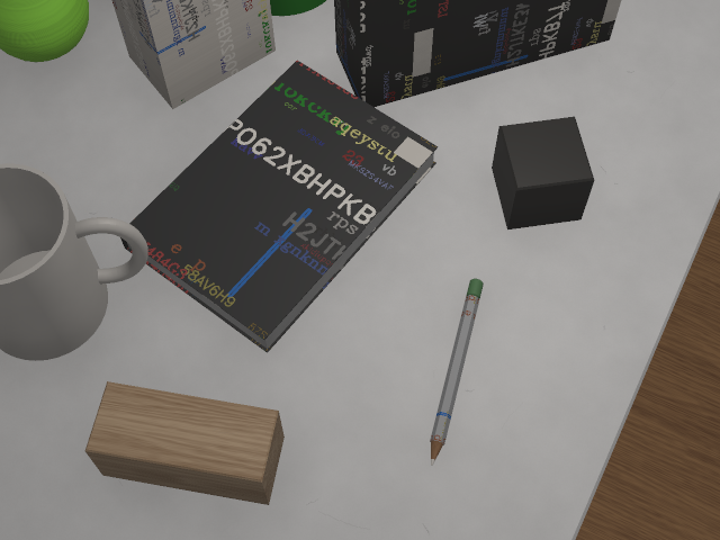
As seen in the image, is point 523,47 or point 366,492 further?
point 523,47

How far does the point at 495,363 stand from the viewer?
0.678m

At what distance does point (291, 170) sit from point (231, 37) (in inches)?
4.50

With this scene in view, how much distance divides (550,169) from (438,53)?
0.128 m

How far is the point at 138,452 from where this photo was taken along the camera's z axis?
1.973ft

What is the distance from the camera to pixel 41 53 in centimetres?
76.6

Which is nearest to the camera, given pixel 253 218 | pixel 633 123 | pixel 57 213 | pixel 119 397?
pixel 119 397

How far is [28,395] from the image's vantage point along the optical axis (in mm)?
670

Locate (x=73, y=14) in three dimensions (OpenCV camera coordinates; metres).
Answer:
(-0.209, -0.186, 0.761)

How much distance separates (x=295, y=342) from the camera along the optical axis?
0.686 m

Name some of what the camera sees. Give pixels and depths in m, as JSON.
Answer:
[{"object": "block", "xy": [187, 442], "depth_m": 0.604}, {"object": "book", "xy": [281, 203], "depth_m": 0.714}, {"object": "pencil", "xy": [456, 368], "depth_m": 0.667}]

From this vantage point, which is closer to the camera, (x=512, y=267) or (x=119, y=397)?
(x=119, y=397)

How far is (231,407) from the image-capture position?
24.17 inches

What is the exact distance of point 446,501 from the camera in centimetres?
63.5

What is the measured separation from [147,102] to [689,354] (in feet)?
3.477

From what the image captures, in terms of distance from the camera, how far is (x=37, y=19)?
0.746 metres

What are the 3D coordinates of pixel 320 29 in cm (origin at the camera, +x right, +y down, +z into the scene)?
(-3.1, -18.7, 81.4)

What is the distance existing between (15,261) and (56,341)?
81 mm
